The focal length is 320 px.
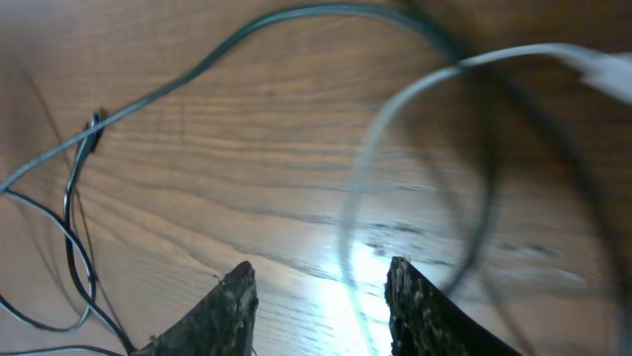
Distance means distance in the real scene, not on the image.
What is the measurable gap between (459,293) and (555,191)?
0.06 m

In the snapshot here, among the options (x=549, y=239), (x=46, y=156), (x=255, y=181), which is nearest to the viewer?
(x=549, y=239)

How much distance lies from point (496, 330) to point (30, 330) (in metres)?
0.48

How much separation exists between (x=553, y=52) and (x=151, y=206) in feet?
0.80

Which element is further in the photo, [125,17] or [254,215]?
[125,17]

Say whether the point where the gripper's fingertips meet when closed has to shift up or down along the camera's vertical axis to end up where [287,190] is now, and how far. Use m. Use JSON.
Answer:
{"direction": "up", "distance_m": 0.027}

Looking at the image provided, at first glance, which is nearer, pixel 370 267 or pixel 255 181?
pixel 370 267

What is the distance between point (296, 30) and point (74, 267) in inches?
11.88

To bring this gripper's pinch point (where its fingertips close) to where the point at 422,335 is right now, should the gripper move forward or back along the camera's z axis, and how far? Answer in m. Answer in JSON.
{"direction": "back", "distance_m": 0.027}

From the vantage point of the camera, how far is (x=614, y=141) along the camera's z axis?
10.9 cm

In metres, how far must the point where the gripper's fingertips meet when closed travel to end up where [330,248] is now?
0.07

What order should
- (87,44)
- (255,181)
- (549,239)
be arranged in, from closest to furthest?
(549,239) < (255,181) < (87,44)

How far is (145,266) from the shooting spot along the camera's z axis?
246 mm

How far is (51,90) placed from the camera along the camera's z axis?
0.906ft

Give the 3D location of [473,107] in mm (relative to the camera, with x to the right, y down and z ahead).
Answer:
(64, -28, 128)

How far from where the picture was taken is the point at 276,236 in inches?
7.20

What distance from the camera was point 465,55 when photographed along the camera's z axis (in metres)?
0.13

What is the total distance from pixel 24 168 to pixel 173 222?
0.722 feet

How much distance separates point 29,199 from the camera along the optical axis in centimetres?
32.3

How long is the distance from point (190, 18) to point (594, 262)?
0.754 feet

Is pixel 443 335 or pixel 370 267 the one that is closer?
pixel 443 335

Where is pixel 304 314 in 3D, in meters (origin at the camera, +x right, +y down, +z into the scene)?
(-0.005, 0.078, 0.181)

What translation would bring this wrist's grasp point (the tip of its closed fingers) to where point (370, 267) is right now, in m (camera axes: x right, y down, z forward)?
(0.029, 0.010, 0.063)

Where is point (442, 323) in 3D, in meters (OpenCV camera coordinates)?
(0.025, 0.028, 0.060)

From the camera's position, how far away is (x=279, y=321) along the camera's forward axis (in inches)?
7.46

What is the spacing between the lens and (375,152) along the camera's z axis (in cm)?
14.9

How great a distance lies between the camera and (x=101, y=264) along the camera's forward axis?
0.906 ft
